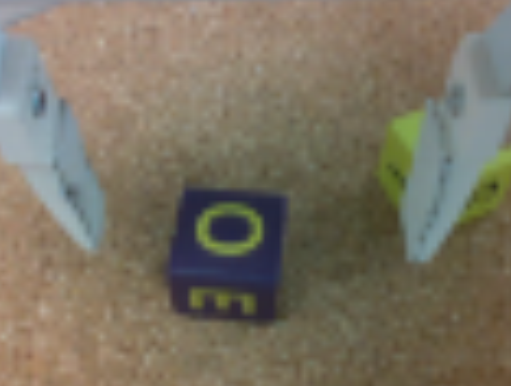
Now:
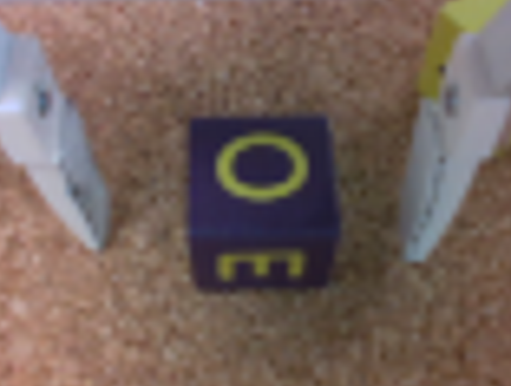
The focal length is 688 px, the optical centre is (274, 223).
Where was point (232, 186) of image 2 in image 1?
[205, 240]
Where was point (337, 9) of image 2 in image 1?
[323, 107]
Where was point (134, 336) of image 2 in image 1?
[123, 342]
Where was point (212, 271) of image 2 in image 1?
[186, 301]
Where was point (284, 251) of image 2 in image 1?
[240, 293]
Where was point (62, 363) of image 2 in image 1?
[67, 355]
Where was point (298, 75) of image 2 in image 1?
[283, 156]
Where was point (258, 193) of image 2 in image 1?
[223, 248]
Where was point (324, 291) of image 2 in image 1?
[272, 327]
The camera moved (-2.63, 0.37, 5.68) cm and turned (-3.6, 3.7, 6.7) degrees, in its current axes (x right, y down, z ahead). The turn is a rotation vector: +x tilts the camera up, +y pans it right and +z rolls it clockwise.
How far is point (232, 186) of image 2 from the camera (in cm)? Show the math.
In image 1: (205, 240)
Lens distortion: small
Without the rotation = (205, 240) rotated by (3.6, -3.7, -6.7) degrees = (160, 207)
Disparity in x = 160 - 232 = -72 px
Pixels from centre = 160 - 274 = -114 px
Depth = (focal length * move right - pixels from centre * move ahead) / disparity = (688 * (-2.63) - (-114) * 5.68) / (-72) = (-1809.44 - (-647.52)) / (-72) = -1161.92 / (-72) = 16.1 cm
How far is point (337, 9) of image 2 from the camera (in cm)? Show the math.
In image 1: (323, 107)
Lens distortion: small
Without the rotation = (323, 107) rotated by (3.6, -3.7, -6.7) degrees = (262, 60)
Disparity in x = 262 - 337 = -75 px
Pixels from centre = 262 - 274 = -12 px
Depth = (focal length * move right - pixels from centre * move ahead) / disparity = (688 * (-2.63) - (-12) * 5.68) / (-75) = (-1809.44 - (-68.16)) / (-75) = -1741.28 / (-75) = 23.2 cm
